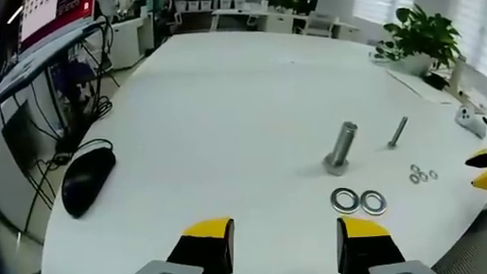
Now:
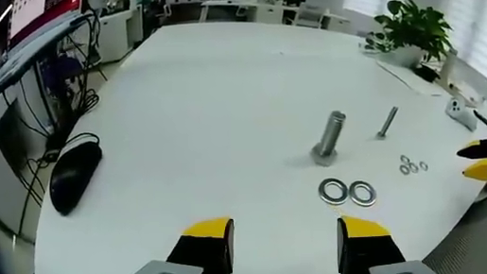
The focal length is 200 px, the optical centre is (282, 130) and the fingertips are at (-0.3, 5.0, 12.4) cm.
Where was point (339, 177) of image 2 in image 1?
[351, 187]
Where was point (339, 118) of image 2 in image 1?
[350, 129]
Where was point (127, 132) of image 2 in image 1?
[140, 139]
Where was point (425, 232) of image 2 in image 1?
[434, 241]
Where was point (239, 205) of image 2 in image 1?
[245, 211]
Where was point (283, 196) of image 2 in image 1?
[294, 204]
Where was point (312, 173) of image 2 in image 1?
[324, 182]
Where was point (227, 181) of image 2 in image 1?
[236, 189]
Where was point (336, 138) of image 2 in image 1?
[347, 148]
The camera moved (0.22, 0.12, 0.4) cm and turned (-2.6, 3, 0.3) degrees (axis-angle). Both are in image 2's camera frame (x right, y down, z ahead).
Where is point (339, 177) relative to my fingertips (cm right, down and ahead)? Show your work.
Same point in image 1: (351, 187)
Lens distortion: small
Without the rotation = (351, 187) rotated by (2.6, -3, -0.3) degrees = (339, 176)
Parallax in y = 176 - 177 = -1 px, too small to triangulate
Depth ≈ 23.7 cm
Right of the camera ≈ 7.1 cm
Down from the camera ≈ 5.8 cm
From the fingertips = (right, down, depth) - fingertips = (7.1, 5.8, 23.7) - (-0.3, 5.0, 12.4) = (7.4, 0.8, 11.3) cm
Is that point where the fingertips would close? no
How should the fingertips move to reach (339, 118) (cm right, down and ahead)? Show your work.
Same point in image 1: (350, 129)
Lens distortion: small
Without the rotation = (350, 129) rotated by (2.6, -3, -0.3) degrees = (339, 120)
Parallax in y = 120 - 118 = 2 px, too small to triangulate
Depth ≈ 21.5 cm
Right of the camera ≈ 6.3 cm
Down from the camera ≈ -1.4 cm
From the fingertips = (right, down, depth) - fingertips = (6.3, -1.4, 21.5) - (-0.3, 5.0, 12.4) = (6.6, -6.4, 9.1) cm
Is that point where the fingertips would close? no
